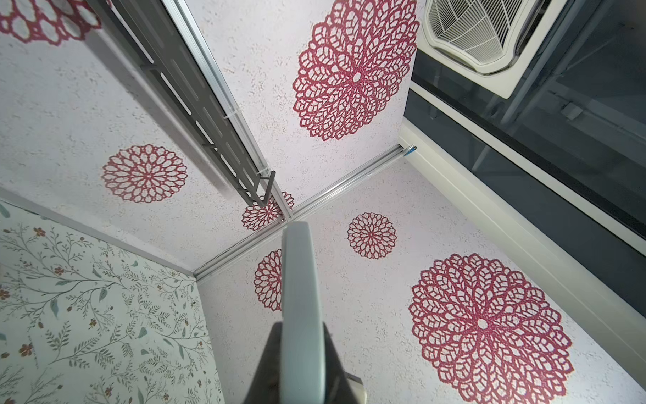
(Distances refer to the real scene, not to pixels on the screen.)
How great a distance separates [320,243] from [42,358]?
0.71 m

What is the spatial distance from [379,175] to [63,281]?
0.95m

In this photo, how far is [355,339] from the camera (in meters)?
0.75

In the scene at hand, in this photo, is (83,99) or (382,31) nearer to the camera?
(83,99)

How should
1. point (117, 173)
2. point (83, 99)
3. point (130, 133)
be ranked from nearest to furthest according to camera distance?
point (83, 99)
point (130, 133)
point (117, 173)

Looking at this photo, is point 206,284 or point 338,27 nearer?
point 338,27

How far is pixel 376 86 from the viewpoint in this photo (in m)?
0.70

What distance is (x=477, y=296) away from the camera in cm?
77.1

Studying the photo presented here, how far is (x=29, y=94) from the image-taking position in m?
0.32

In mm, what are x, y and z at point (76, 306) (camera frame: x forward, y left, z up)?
(385, 435, -173)

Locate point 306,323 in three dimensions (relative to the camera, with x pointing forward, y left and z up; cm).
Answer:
(7.0, 0.5, -3.3)

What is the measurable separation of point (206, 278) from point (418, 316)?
757 millimetres

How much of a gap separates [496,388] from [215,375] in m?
0.76

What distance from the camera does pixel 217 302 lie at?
0.85m

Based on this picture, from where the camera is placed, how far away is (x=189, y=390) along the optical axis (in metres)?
0.55

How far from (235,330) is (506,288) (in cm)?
86.3

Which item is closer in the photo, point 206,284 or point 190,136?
point 190,136

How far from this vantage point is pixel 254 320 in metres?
0.81

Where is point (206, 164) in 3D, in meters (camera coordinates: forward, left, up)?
(0.593, 0.305, 0.090)

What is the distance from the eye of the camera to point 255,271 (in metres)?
0.88

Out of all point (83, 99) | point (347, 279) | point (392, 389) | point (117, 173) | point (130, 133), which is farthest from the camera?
point (347, 279)

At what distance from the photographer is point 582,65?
1682mm

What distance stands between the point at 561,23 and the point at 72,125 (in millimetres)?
2130
